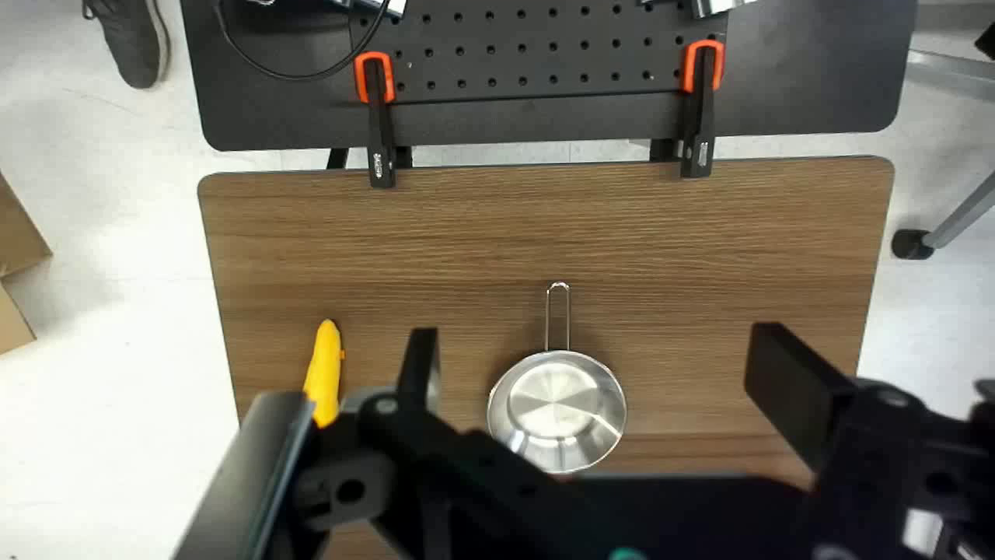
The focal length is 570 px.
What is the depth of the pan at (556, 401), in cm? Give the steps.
True size: about 11.9 cm
Edges: (521, 358), (627, 415)
Apparent size = sqrt((627 - 521)^2 + (415 - 358)^2) = 120 px
Distance from the camera = focal length * true size / apparent size = 570 * 11.9 / 120 = 56.5 cm
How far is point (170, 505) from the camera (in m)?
1.49
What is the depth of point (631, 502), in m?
0.09
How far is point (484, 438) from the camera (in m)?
0.10
